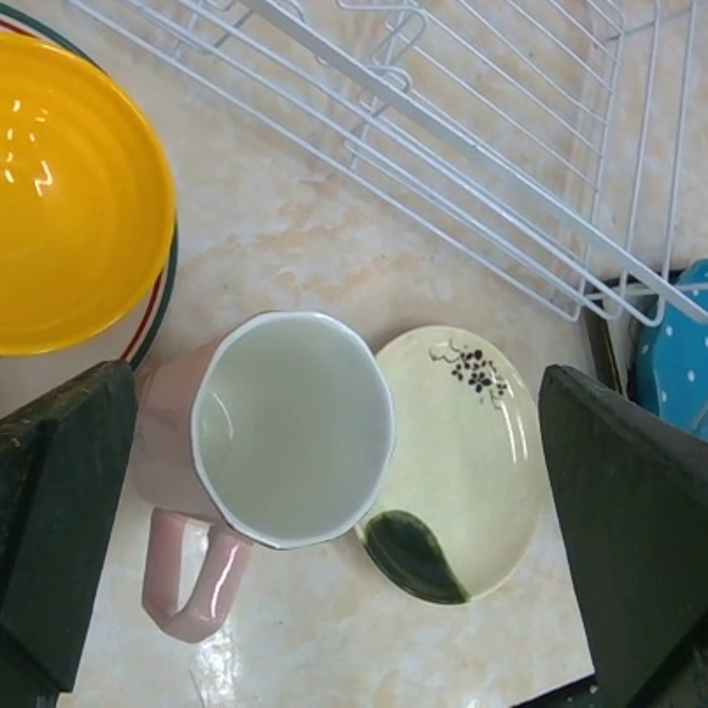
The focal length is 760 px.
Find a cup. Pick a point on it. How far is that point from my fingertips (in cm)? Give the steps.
Where the fingertips would meet: at (331, 386), depth: about 14.9 cm
Cup: at (265, 440), depth: about 33.1 cm
Ahead = object depth - fingertip depth = 33.1 - 14.9 = 18.2 cm
Right of the fingertips: about -2.9 cm
Down from the fingertips: about 4.8 cm
Total distance = sqrt(ahead^2 + right^2 + down^2) = sqrt(18.2^2 + (-2.9)^2 + 4.8^2) = 19.0 cm
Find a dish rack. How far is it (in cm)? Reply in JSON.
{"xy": [440, 14], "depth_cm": 51.9}
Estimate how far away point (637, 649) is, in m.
0.100
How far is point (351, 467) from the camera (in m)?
0.288
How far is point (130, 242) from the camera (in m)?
0.312
